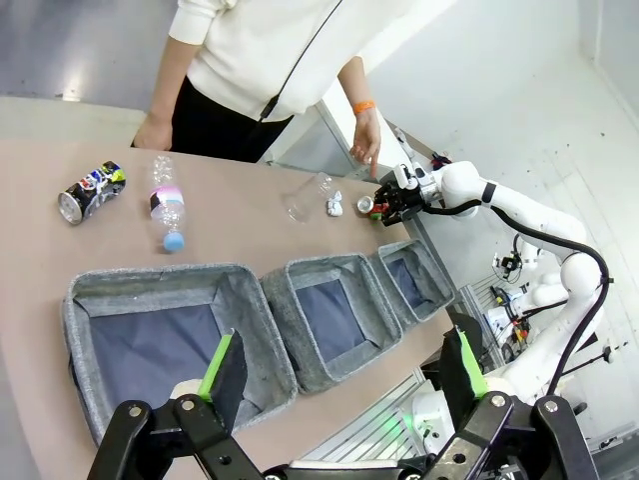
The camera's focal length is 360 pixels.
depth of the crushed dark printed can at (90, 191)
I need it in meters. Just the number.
0.44

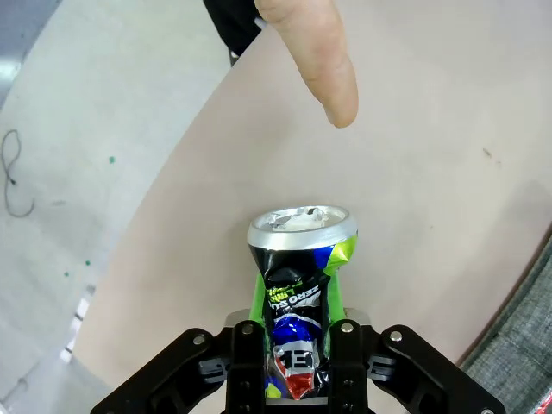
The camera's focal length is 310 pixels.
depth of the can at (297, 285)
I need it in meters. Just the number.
0.13

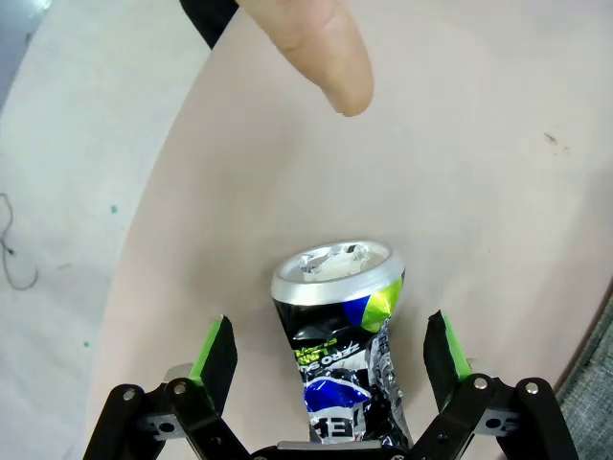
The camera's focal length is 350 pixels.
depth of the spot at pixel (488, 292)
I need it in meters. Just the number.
0.16

